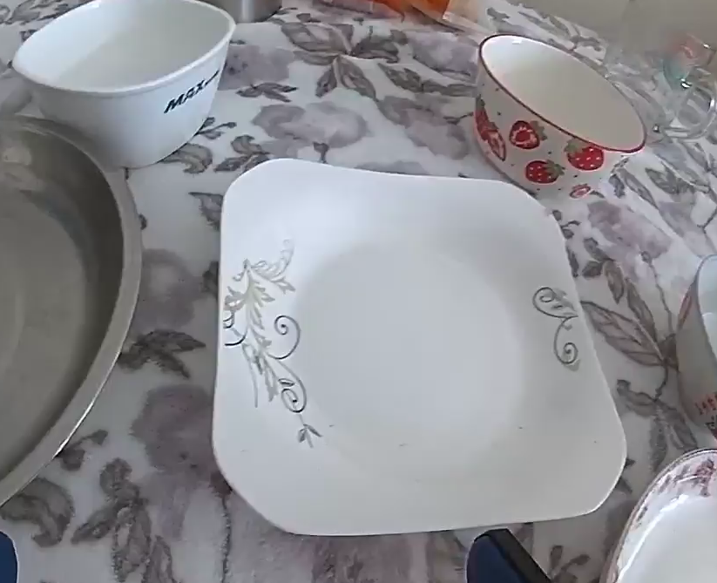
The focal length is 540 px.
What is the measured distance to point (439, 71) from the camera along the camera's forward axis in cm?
37.5

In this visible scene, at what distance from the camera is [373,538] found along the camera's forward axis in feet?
0.61

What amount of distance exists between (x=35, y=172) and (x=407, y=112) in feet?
0.74

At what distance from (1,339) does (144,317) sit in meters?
0.07

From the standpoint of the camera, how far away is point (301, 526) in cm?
15.4

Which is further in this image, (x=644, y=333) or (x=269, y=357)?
(x=644, y=333)

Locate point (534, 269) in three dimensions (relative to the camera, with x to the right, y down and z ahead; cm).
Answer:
(8.8, -1.3, 25.7)

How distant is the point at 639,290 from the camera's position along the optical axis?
0.966 ft

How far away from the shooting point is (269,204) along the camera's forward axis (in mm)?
236

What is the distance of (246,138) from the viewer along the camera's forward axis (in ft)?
0.97

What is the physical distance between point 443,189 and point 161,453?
0.18 meters

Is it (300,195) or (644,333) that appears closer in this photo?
(300,195)

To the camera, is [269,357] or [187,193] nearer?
[269,357]

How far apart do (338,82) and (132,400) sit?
24.9 centimetres

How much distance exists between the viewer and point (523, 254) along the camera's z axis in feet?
0.85

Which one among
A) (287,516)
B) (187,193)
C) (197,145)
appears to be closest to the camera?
(287,516)

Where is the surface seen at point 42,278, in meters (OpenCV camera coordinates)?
(-0.145, -0.010, 0.218)

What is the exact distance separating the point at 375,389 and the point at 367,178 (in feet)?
0.34

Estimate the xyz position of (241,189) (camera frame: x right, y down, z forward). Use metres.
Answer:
(-0.050, -0.046, 0.231)

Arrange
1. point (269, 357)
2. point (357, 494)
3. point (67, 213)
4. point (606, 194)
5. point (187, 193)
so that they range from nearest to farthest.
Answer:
point (357, 494) → point (269, 357) → point (67, 213) → point (187, 193) → point (606, 194)

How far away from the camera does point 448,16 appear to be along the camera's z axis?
41.0 centimetres

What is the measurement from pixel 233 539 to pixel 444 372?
11.2cm

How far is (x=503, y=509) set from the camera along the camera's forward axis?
0.18 meters
